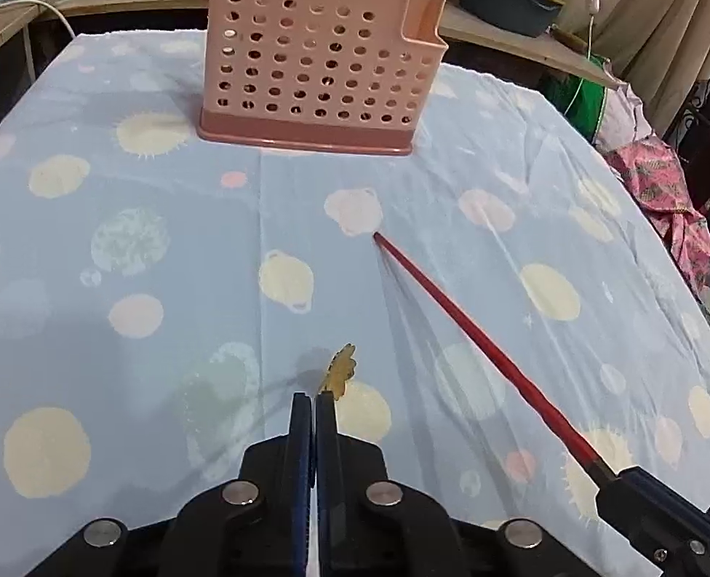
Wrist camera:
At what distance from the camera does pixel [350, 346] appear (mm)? 239 millimetres
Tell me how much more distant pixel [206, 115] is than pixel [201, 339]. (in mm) 96 millimetres
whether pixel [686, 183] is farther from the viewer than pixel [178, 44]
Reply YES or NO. YES
